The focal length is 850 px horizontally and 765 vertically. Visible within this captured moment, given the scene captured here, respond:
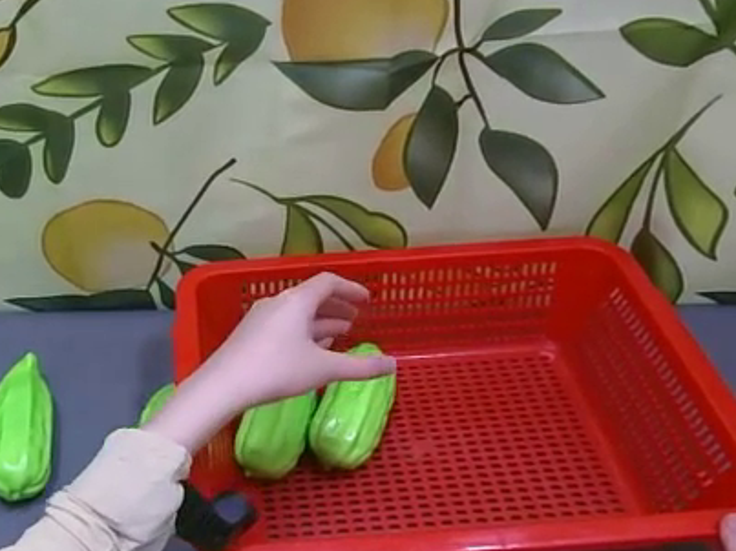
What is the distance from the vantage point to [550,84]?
62.4 cm

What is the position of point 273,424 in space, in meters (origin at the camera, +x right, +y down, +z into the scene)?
(-0.068, 0.117, 0.604)

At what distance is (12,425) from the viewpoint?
591 millimetres

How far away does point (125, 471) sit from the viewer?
40.2 cm

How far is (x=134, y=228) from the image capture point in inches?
26.40

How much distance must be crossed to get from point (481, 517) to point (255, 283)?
24.3 cm

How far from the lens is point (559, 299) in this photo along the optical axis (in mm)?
716

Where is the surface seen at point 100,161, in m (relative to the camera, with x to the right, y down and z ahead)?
(-0.199, -0.094, 0.607)

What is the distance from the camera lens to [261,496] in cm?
61.0

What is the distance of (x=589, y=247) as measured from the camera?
2.251 feet

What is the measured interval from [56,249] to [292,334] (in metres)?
0.302

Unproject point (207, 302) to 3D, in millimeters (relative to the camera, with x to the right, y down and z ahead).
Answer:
(-119, 23, 625)

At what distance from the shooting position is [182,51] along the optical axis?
0.538 metres

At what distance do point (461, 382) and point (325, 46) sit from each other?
0.324m

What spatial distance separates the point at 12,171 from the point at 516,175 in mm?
388

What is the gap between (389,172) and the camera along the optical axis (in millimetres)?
638
